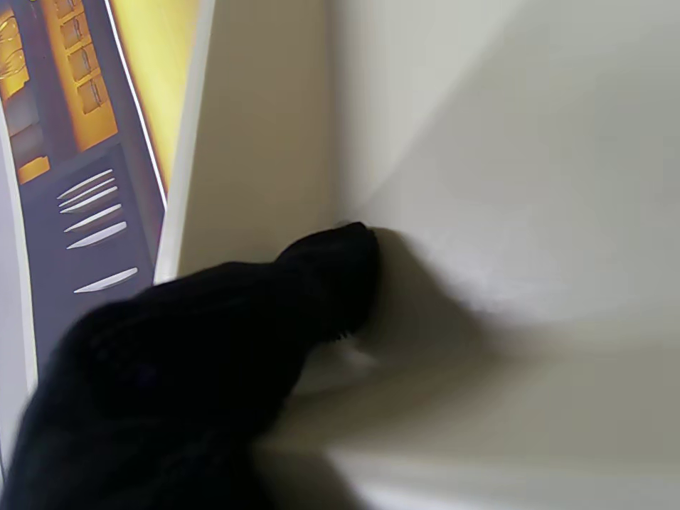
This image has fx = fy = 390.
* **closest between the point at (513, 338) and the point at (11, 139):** The point at (513, 338).
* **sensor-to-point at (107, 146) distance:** 45.6 centimetres.
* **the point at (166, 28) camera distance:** 44.1 centimetres.
